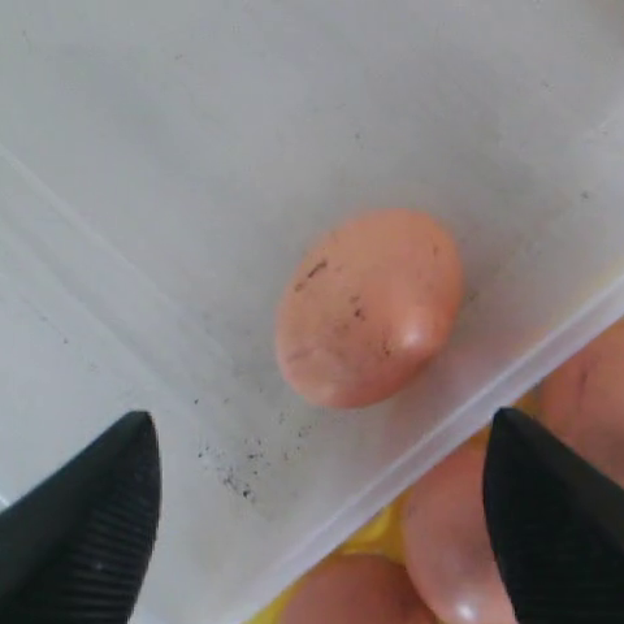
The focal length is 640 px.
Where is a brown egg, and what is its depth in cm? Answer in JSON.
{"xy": [372, 298], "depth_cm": 14.7}
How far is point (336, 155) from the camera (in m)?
0.184
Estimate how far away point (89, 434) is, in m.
0.231
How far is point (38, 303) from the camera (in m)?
0.221
